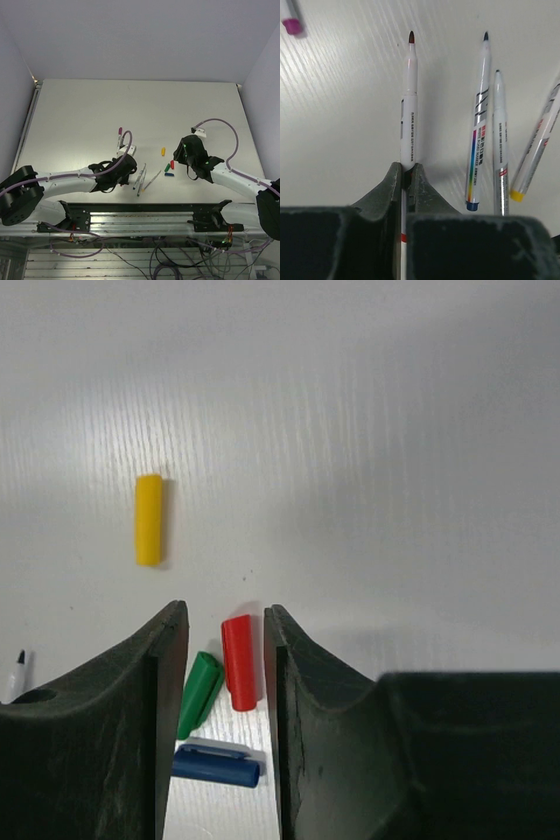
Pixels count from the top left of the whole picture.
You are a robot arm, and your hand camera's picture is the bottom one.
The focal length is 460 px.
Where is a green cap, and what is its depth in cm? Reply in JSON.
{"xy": [200, 693], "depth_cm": 20.3}
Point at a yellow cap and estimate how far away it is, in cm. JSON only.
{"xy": [148, 519], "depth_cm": 20.8}
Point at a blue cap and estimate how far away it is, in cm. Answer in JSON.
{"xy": [215, 765], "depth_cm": 20.3}
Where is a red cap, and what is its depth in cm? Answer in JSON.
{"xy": [237, 661], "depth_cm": 19.7}
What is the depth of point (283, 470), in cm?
19.5
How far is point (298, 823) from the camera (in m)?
0.07
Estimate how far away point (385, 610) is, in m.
0.18
